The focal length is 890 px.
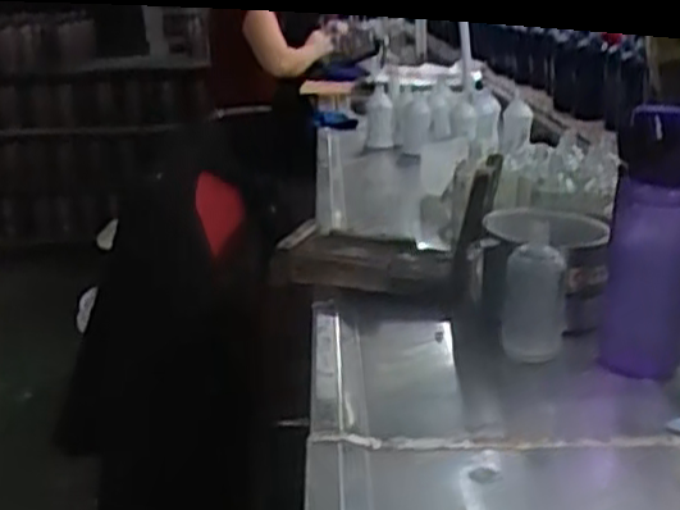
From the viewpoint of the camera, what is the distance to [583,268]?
0.870 meters

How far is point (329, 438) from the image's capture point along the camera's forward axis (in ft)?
2.138

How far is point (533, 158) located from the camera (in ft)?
4.034

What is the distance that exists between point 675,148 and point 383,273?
34.4 centimetres

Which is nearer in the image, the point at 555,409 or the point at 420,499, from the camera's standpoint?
the point at 420,499

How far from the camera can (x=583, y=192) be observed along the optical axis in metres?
1.096

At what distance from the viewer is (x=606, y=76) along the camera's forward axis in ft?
5.295

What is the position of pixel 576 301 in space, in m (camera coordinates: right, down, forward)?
(0.230, 0.045, 0.859)

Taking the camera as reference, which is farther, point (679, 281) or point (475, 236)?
point (475, 236)

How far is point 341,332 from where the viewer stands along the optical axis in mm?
869

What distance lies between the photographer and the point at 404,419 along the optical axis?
74.6 cm

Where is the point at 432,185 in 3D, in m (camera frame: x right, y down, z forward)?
(0.158, -0.119, 1.524)

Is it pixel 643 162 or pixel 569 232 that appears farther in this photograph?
pixel 569 232

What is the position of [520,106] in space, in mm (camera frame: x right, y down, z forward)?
(351, -287, 1725)

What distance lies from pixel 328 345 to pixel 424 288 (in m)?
0.202

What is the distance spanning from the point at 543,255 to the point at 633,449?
189 mm

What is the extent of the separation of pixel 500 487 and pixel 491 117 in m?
1.197

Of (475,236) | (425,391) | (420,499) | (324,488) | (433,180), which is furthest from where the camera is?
(433,180)

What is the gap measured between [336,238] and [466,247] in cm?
23.5

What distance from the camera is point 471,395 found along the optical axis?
2.546 feet

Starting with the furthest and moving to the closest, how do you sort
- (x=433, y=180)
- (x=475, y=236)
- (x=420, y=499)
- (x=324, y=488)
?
(x=433, y=180), (x=475, y=236), (x=324, y=488), (x=420, y=499)

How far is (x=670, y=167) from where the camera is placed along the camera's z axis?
0.753 m

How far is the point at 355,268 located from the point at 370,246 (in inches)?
4.23
